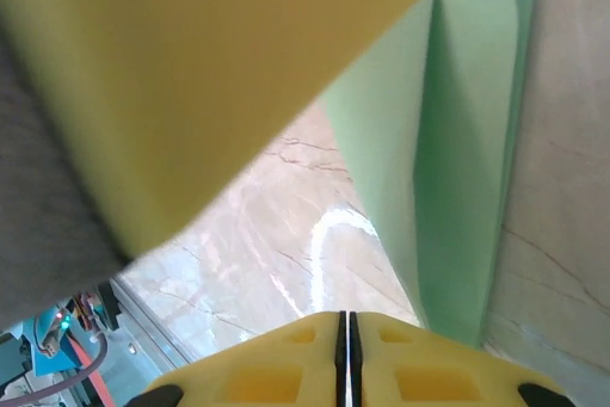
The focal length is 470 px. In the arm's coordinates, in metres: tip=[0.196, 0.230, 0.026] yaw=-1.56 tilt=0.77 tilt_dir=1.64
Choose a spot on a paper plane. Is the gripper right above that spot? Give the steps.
Paper plane: at (466, 167)
Spot straight below the gripper: (400, 290)
Error right in the picture ≈ 0.012 m
Error up in the picture ≈ 0.036 m
Picture right, in the arm's axes = (cos(yaw), sin(yaw)) = (cos(-1.56), sin(-1.56)) = (0.011, -1.000)
Picture up, in the arm's axes = (-sin(yaw), cos(yaw)) = (1.000, 0.011)
Move = error right × picture right + error up × picture up = 0.012 × (0.011, -1.000) + 0.036 × (1.000, 0.011) = (0.036, -0.012) m
Target = tip + move = (0.196, 0.230) + (0.036, -0.012) = (0.232, 0.218) m
Length of the move = √(0.036² + (-0.012)²) = 0.038 m
Lined up (within 0.02 m)? 0.038 ≥ 0.02, so no
